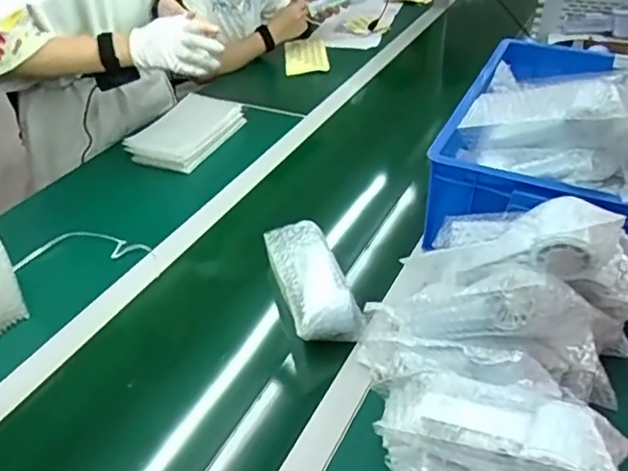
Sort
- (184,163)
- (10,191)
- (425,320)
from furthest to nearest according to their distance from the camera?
(10,191) > (184,163) > (425,320)

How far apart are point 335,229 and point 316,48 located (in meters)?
0.546

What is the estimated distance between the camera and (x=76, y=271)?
0.836 metres

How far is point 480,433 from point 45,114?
92.1 cm

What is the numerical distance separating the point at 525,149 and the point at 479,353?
0.996ft

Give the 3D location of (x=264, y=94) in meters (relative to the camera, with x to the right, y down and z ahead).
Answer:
(-0.122, -0.346, 1.432)

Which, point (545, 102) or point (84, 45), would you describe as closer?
point (545, 102)

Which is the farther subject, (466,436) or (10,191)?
(10,191)

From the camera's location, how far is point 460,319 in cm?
57.4

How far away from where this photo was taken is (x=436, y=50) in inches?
67.48

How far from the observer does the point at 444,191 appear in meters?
0.768

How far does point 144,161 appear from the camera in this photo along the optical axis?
104.4cm

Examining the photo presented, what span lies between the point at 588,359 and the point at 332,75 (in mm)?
1045

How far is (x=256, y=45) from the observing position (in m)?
1.434

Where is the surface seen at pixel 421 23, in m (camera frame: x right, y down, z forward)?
(0.297, -0.588, 1.619)

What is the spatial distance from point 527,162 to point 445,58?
1098mm

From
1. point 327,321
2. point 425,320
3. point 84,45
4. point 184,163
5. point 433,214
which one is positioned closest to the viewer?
point 425,320

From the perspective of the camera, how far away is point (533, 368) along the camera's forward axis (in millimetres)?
537

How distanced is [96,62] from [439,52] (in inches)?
43.44

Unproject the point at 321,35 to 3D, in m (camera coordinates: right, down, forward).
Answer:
(0.018, -0.517, 1.511)

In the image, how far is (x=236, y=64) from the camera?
1.456 meters

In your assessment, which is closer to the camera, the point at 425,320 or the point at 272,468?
the point at 425,320

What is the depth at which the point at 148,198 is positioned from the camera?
3.852 feet
